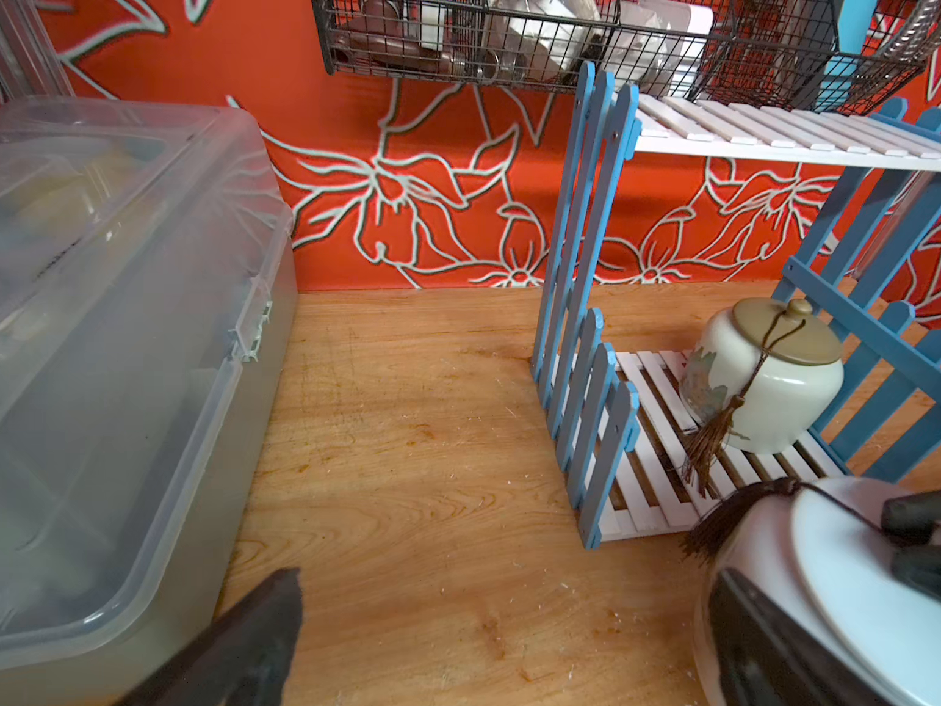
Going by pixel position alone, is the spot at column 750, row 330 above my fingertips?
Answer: yes
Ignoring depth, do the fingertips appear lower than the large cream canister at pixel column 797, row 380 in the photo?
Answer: yes
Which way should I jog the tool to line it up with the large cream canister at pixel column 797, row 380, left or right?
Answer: right
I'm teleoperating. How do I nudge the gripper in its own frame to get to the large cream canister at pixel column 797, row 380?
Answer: right: 0.262 m, then down: 0.095 m, then forward: 0.252 m
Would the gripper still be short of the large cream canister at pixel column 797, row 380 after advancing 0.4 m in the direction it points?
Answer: no
